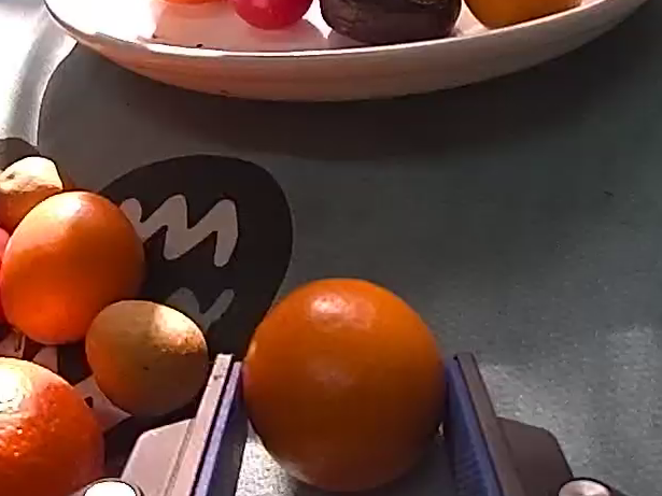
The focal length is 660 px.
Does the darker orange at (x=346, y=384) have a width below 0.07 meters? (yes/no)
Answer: yes
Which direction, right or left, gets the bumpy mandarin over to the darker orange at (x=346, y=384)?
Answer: right
